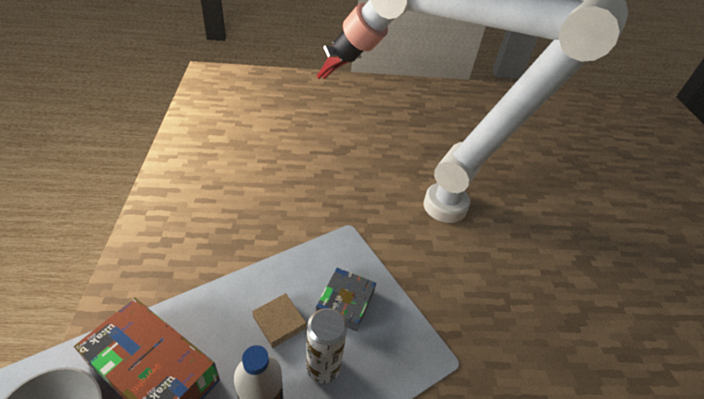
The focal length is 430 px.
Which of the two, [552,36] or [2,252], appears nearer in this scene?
[552,36]

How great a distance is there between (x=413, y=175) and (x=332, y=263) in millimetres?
316

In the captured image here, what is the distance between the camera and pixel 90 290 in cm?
72.9

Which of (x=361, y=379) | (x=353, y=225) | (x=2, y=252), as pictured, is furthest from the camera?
(x=2, y=252)

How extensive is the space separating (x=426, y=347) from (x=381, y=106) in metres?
0.691

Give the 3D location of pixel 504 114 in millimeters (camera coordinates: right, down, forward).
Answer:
(250, -140, 714)

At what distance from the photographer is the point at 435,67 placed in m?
2.267

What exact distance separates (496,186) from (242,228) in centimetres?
57.6

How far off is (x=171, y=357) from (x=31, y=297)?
134.1 cm

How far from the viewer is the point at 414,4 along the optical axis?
71.3cm

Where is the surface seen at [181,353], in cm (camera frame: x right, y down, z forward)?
(-23.7, 21.4, 60.3)

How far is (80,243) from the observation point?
1752 mm

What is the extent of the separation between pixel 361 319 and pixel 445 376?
15.8cm

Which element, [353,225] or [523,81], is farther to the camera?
[353,225]

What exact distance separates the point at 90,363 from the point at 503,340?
2.058 ft

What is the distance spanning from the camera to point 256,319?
0.706 meters

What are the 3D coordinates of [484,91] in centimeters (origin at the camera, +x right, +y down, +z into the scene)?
(39.6, -32.4, 130.0)

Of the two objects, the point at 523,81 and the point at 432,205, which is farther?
the point at 432,205

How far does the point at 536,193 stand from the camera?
1.001 m

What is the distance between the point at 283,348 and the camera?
2.253 feet

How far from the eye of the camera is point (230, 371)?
0.654m

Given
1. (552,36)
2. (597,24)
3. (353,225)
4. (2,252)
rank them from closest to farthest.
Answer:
(597,24)
(552,36)
(353,225)
(2,252)

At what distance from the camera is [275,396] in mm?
537
